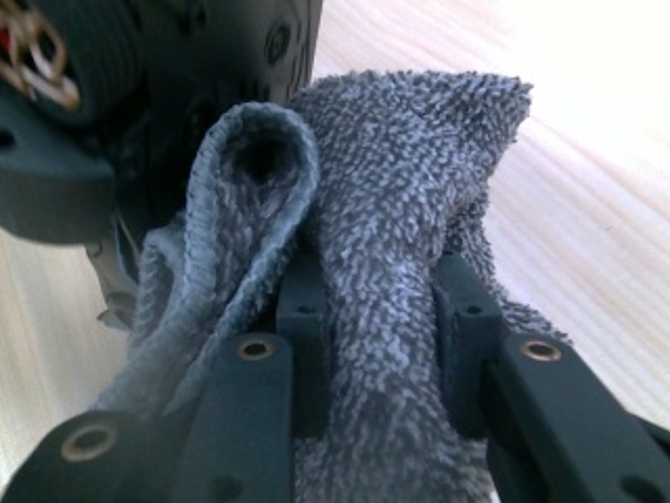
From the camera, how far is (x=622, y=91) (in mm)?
237

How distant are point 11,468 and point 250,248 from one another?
0.17 m

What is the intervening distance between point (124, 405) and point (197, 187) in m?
0.04

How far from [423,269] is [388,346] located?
0.02 m

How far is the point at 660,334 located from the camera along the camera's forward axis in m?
0.17

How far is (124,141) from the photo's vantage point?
0.252ft

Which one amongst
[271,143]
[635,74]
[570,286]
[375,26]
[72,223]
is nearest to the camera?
[72,223]

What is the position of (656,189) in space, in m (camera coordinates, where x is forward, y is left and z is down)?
(0.204, -0.144, -0.028)

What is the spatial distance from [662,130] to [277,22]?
0.21m

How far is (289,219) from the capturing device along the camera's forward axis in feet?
0.28

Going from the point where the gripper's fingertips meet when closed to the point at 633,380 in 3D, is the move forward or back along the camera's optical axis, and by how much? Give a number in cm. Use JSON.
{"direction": "forward", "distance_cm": 5.2}

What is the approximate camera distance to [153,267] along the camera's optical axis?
0.08m

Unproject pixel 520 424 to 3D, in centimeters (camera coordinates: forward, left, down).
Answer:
(6.1, -2.5, 2.3)

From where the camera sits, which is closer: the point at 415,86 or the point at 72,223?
the point at 72,223

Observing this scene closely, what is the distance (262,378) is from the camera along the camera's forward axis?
62 mm

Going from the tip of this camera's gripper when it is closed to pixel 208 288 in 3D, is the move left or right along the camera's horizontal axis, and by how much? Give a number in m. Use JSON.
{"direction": "left", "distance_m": 0.030}

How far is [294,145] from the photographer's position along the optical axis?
9.0 centimetres

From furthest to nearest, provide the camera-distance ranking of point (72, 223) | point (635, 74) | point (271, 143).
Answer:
point (635, 74)
point (271, 143)
point (72, 223)

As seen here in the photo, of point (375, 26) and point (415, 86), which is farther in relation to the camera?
point (375, 26)

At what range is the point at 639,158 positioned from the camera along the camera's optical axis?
21.4 centimetres

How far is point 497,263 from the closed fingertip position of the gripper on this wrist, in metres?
0.10

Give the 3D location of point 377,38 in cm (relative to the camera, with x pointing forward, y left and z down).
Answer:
(28.8, -2.7, -13.5)

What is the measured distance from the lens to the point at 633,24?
0.866ft

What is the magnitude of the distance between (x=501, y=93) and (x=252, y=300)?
6.5cm

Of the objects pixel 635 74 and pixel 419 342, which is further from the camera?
pixel 635 74

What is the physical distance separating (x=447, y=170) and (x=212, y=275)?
4.8cm

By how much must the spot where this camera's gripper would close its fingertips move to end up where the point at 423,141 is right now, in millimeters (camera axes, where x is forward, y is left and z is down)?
(-23, -10, -28)
